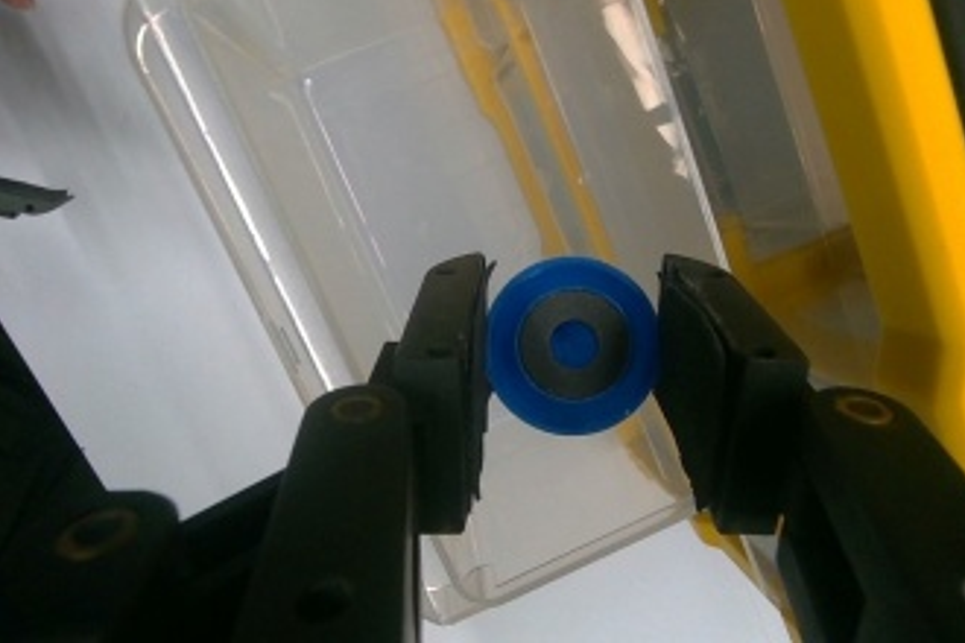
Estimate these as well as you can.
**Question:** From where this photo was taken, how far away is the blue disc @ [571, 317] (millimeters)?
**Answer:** 88 mm

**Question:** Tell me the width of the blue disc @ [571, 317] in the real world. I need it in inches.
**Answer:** 0.9 in

